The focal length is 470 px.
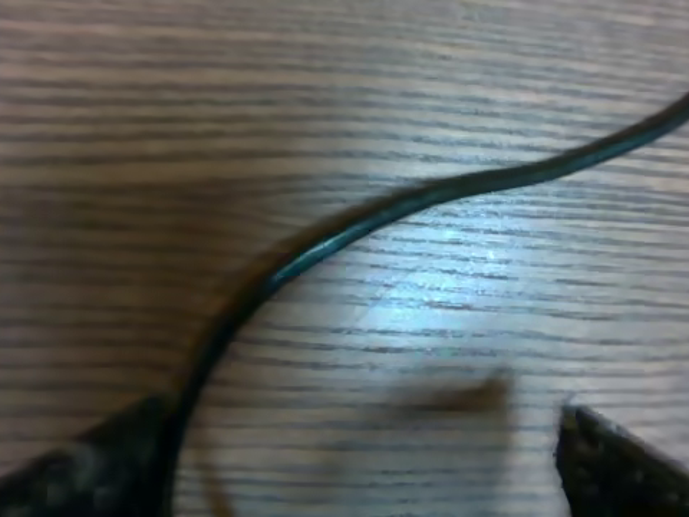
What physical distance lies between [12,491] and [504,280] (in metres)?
0.10

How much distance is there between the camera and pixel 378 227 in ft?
0.35

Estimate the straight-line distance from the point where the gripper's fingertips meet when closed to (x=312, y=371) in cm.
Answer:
1.9

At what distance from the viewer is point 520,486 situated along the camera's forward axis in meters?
0.11

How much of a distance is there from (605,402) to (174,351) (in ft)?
0.34

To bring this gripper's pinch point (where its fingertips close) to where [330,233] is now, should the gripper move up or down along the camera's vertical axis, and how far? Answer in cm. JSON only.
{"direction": "up", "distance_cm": 4.0}

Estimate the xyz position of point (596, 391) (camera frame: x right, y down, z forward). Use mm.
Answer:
(63, 33, 112)

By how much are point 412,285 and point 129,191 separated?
6.7cm

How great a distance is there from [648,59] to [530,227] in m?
0.05

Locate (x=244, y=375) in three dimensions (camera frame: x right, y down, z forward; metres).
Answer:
(-0.022, 0.027, 0.107)

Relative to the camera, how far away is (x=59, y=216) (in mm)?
105

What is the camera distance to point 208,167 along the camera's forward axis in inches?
4.18

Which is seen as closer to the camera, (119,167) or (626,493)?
(626,493)

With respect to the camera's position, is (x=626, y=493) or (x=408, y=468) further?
(x=408, y=468)

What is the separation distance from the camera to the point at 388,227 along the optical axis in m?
0.11

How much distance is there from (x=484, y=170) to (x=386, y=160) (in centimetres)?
2.4

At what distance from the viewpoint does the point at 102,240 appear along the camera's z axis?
0.345 ft

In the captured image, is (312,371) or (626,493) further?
(312,371)

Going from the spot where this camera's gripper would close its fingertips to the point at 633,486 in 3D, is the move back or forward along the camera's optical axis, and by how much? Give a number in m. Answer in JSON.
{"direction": "back", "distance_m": 0.029}

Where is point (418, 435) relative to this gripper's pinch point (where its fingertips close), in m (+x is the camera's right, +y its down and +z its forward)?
(0.013, 0.008, 0.014)

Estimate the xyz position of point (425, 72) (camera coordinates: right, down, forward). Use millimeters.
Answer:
(19, -44, 109)

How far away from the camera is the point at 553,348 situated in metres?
0.11

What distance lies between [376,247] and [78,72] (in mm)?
76

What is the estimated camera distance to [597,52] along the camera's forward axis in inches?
4.36

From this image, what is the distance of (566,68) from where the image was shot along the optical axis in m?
0.11
